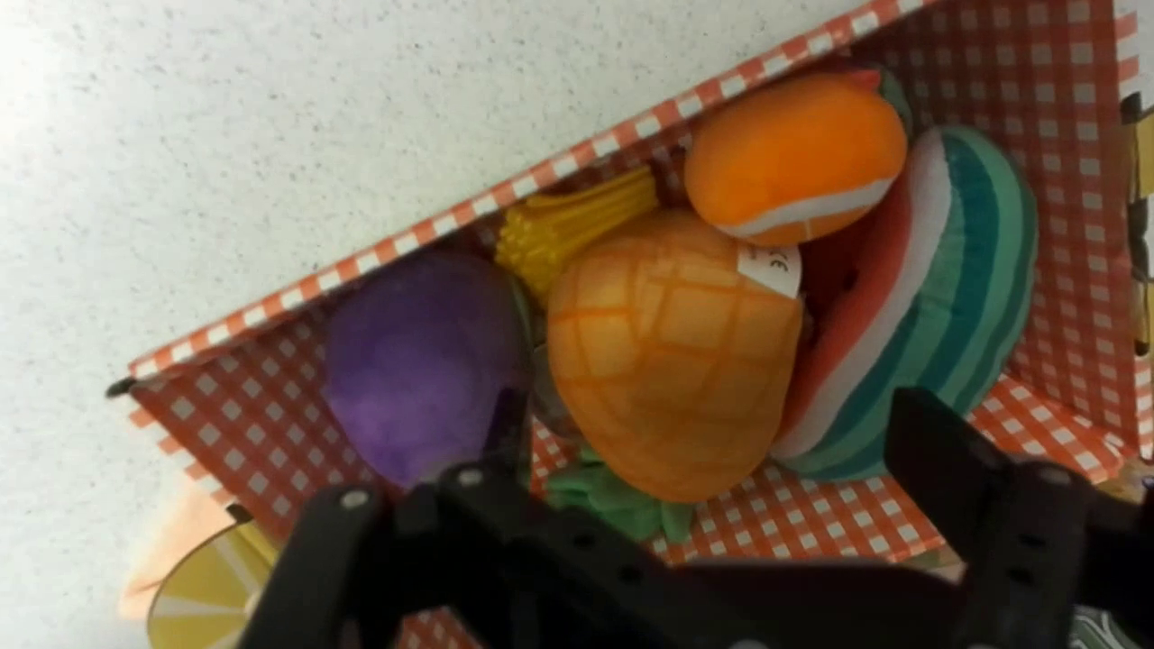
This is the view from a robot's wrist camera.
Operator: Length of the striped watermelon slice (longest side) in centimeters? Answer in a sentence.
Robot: At full length, the striped watermelon slice measures close to 11.4 centimeters.
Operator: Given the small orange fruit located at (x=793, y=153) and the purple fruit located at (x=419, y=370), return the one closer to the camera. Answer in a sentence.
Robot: Of the small orange fruit located at (x=793, y=153) and the purple fruit located at (x=419, y=370), the camera is closer to the small orange fruit.
